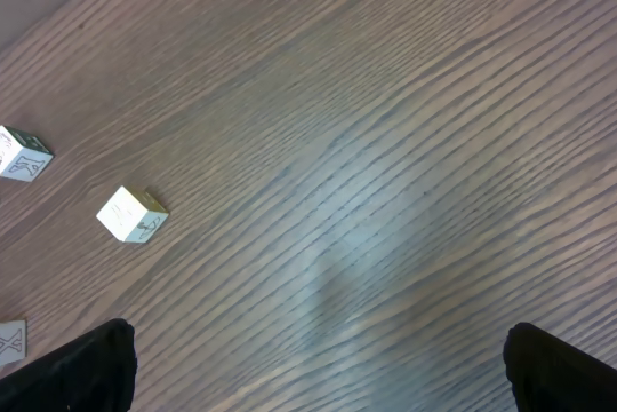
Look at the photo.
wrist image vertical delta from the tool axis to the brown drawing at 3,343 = down: 14.4 cm
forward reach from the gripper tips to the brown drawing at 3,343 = 13.9 cm
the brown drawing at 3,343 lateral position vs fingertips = left: 25.1 cm
